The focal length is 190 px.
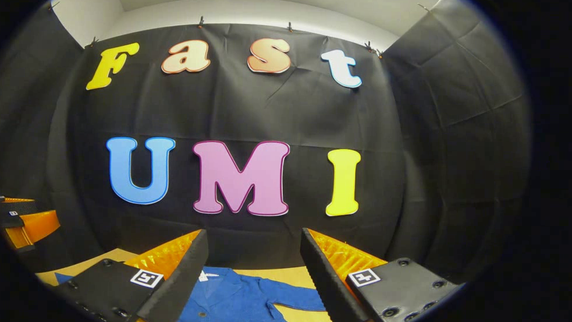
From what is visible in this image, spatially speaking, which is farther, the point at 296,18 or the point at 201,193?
the point at 296,18

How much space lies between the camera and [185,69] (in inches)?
26.43

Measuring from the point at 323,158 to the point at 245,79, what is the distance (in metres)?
0.509

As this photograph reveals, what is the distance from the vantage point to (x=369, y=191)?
78.8 centimetres

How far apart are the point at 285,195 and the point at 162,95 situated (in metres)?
0.710

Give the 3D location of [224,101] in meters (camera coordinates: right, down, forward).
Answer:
(-0.245, -0.278, 0.701)

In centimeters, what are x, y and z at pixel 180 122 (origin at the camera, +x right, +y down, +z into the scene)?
(-43.1, -17.8, 66.3)

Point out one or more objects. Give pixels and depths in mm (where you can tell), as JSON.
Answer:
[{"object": "shirt", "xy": [235, 316]}, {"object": "table", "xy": [298, 274], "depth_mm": 663}]

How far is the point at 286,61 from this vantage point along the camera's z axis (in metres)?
0.815

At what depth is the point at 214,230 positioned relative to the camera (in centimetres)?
65.8

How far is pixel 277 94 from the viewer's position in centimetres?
76.2

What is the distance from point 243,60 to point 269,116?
0.369 metres

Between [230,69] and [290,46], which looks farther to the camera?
[290,46]

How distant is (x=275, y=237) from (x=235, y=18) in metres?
1.472

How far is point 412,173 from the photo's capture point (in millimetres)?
808

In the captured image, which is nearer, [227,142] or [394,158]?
[227,142]

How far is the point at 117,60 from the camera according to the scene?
0.529 metres

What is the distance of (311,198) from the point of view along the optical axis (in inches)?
28.72
